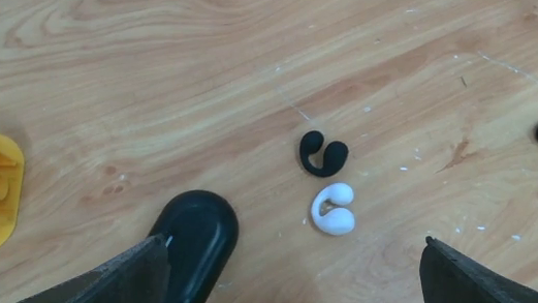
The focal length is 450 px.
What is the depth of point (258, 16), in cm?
26.5
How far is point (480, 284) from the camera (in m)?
0.105
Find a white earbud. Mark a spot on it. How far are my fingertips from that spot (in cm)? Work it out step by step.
Where the fingertips would meet: pixel (294, 248), depth ≈ 14.9 cm
White earbud: pixel (334, 222), depth ≈ 22.9 cm
Ahead = object depth - fingertip depth = 22.9 - 14.9 = 8.0 cm
Right of the fingertips ≈ 2.0 cm
Down from the fingertips ≈ -0.4 cm
Straight-line distance = √(ahead² + right² + down²) = √(8.0² + 2.0² + (-0.4)²) = 8.3 cm
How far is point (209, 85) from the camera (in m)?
0.251
